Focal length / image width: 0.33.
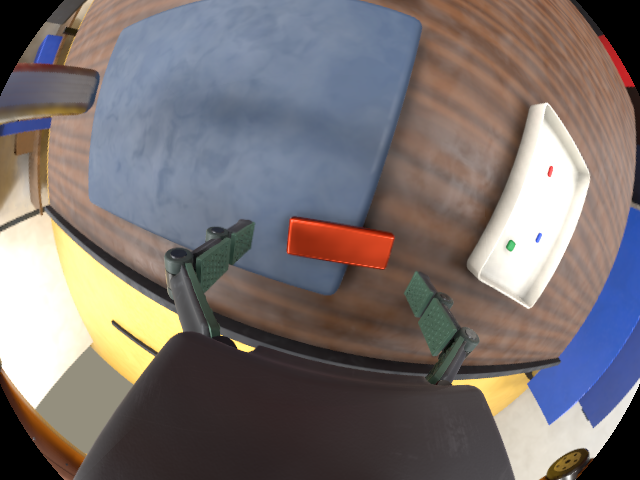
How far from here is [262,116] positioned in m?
0.168

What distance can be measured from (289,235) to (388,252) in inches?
3.71

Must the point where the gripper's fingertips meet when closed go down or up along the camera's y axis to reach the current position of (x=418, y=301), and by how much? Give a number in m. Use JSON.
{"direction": "down", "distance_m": 0.031}

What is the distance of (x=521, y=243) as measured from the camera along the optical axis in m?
0.207

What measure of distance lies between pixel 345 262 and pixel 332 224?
3.9 cm

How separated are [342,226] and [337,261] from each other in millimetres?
34

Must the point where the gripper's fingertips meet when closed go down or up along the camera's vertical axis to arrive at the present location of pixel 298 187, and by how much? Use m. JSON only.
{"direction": "up", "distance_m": 0.065}

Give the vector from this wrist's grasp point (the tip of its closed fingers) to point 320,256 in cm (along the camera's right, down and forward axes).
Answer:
(-1.1, -0.1, 3.0)

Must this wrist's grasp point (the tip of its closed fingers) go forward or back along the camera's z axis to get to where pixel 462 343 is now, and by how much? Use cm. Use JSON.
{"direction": "back", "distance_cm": 8.1}

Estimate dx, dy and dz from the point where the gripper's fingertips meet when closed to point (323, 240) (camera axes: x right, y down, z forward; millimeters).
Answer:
(-8, -16, 24)

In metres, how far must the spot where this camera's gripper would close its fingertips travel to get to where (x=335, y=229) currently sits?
0.032

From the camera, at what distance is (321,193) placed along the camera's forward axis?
0.190 meters

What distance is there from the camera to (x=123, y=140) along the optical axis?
0.179 metres

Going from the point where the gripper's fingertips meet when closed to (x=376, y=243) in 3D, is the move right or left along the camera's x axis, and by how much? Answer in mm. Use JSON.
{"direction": "right", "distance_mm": 40}

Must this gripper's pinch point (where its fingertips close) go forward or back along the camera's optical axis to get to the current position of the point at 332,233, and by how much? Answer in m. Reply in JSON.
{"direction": "forward", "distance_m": 0.021}

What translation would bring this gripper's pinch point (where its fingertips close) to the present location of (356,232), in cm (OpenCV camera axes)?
(2.1, -2.3, 1.9)

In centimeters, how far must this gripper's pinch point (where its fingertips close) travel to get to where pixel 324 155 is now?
9.2

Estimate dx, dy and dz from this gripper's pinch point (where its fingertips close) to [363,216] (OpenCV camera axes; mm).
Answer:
(30, -39, 29)

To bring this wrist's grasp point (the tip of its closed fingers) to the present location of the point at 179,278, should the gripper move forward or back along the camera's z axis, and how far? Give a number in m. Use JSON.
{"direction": "back", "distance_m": 0.086}

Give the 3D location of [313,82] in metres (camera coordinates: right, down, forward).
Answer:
(-0.006, -0.142, 0.154)
